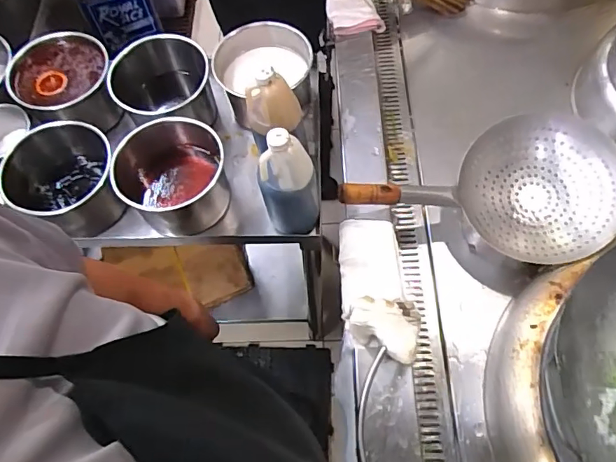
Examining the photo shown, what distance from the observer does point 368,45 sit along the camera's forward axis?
3.176 feet

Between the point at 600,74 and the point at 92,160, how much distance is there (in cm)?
96.6

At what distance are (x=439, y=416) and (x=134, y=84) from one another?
810 millimetres

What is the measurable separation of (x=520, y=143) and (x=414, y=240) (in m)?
0.24

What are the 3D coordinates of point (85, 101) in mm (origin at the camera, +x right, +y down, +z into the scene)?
(-374, -218, 815)

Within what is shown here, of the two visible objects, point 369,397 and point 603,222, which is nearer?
point 369,397

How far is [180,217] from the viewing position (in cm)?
80.4

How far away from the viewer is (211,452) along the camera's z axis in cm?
27.2

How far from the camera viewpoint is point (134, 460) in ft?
0.84

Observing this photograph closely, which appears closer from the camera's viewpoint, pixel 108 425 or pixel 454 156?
pixel 108 425

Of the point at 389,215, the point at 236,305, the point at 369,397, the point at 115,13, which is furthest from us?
the point at 115,13

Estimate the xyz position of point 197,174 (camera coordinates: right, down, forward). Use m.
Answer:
(-0.196, -0.100, 0.861)

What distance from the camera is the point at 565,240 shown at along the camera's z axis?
0.77 metres

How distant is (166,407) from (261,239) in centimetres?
52.3

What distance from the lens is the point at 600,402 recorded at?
1.961 feet

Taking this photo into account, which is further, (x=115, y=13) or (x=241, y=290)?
(x=115, y=13)

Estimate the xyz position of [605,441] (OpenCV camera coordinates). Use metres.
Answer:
(0.350, 0.248, 0.570)

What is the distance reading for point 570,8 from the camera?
1.10 m

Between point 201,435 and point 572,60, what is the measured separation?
1.04 meters

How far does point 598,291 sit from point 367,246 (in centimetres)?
31.4

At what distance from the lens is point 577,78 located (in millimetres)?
974

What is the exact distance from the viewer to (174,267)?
3.343 feet

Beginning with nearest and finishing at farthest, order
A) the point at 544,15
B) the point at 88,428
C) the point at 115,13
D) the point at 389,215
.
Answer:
the point at 88,428 → the point at 389,215 → the point at 544,15 → the point at 115,13
